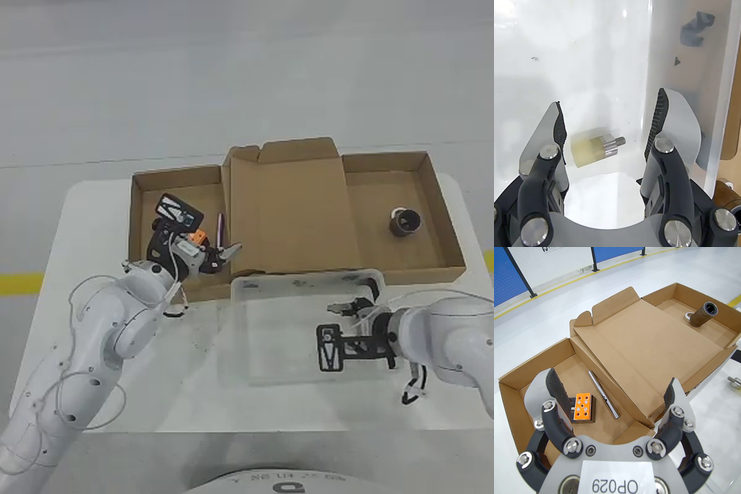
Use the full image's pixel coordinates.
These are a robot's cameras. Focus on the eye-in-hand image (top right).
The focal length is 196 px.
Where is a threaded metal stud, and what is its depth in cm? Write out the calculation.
Location: (594, 149)
Endpoints: (571, 153), (621, 136)
Size in the image = √((621 − 571)² + (153 − 136)²) = 53 px
Real size ≈ 5.7 cm
Depth = focal length × real size ÷ size in the image = 196 × 5.7 ÷ 53 = 21.1 cm
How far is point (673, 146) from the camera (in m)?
0.09
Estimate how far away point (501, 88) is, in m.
0.18
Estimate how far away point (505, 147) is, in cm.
18.9
